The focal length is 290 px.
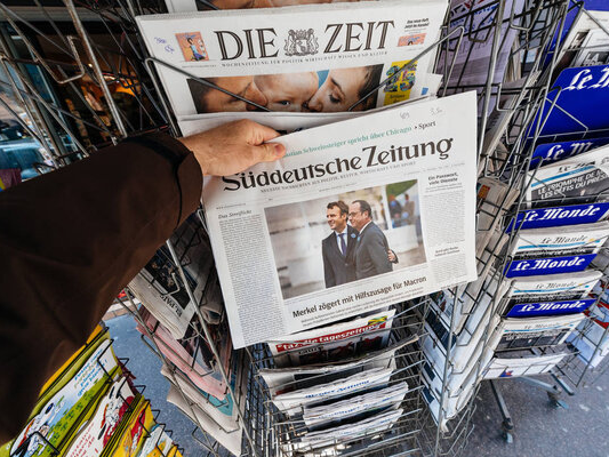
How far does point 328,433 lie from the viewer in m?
0.66

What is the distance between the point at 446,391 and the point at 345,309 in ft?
1.38

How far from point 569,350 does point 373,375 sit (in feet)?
2.85

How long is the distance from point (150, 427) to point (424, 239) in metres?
0.66

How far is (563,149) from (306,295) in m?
0.52

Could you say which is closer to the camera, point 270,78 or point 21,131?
point 270,78

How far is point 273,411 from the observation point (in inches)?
27.7

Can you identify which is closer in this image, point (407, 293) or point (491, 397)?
point (407, 293)

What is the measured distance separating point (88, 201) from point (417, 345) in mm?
742

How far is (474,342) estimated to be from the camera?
62cm

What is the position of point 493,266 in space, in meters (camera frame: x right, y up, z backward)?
(0.40, -0.08, -0.59)

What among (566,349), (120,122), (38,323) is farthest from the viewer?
(566,349)

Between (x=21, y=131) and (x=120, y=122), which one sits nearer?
(x=120, y=122)

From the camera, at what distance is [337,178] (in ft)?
1.37

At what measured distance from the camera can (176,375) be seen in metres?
0.52

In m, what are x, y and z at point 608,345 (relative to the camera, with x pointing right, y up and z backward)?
(0.92, -0.35, -0.83)

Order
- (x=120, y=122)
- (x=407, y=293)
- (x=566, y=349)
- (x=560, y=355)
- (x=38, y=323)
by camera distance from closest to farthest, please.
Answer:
(x=38, y=323)
(x=120, y=122)
(x=407, y=293)
(x=560, y=355)
(x=566, y=349)

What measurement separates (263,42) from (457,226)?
387mm

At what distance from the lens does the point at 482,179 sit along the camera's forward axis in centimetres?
52

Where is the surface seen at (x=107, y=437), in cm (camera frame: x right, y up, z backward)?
(-33, -35, -50)

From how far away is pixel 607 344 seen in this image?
82cm

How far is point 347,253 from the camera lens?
455 mm

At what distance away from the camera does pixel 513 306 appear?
2.10 ft
